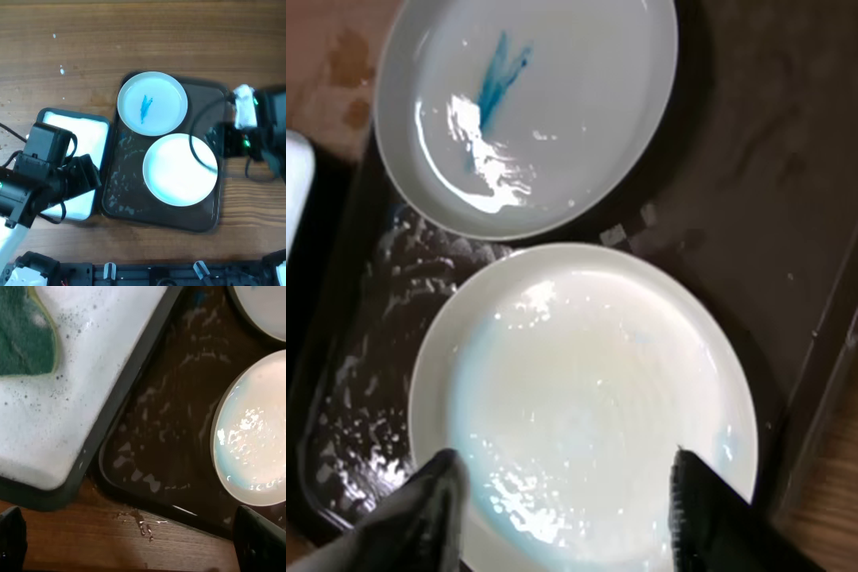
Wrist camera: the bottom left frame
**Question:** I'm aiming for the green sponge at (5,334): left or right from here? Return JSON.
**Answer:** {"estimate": "left"}

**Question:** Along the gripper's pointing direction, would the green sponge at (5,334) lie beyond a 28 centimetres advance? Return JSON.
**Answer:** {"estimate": false}

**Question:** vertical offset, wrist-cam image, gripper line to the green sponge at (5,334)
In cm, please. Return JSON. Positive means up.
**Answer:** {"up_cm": 5.3}

